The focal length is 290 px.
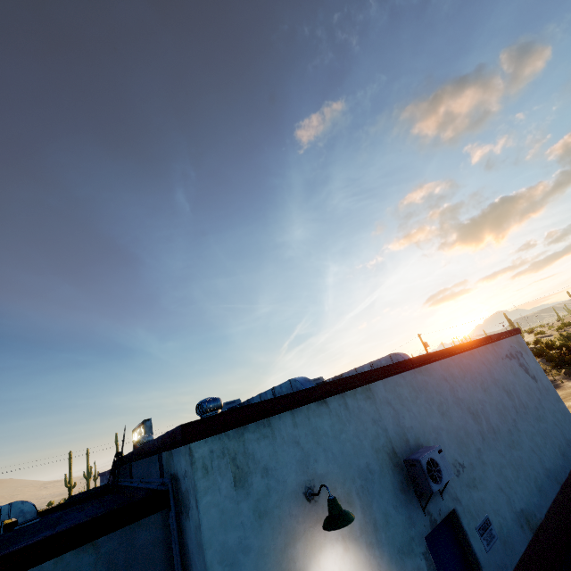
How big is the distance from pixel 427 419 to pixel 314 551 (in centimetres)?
379

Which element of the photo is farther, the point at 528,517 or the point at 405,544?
the point at 528,517

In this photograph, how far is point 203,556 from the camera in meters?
3.38

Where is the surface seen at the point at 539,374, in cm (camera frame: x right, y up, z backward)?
(959, -335, -1079)

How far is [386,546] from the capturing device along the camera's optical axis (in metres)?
4.53

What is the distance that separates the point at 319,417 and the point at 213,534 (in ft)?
7.43

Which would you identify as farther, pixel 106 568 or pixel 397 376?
pixel 397 376

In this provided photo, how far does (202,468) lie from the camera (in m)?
3.76

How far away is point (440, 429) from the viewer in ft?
21.3

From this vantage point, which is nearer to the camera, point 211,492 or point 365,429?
point 211,492

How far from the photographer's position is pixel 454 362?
26.7 feet

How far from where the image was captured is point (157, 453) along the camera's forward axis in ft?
16.7

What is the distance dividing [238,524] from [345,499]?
1832 mm

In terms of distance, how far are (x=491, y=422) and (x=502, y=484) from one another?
4.72 ft

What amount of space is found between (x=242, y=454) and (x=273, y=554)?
48.3 inches

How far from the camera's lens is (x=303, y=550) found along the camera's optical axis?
390cm

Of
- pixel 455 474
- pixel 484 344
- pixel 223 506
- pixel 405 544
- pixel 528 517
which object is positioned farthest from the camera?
pixel 484 344

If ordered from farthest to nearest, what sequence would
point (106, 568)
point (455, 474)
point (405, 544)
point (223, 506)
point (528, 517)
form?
1. point (528, 517)
2. point (455, 474)
3. point (405, 544)
4. point (106, 568)
5. point (223, 506)

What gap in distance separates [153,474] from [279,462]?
3.10 meters

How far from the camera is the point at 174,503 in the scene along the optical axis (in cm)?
409

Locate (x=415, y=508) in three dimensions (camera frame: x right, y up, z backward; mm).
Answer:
(2337, -4008, -5141)

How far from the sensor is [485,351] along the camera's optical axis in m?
9.45

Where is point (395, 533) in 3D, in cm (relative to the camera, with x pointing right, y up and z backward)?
(182, -409, -471)
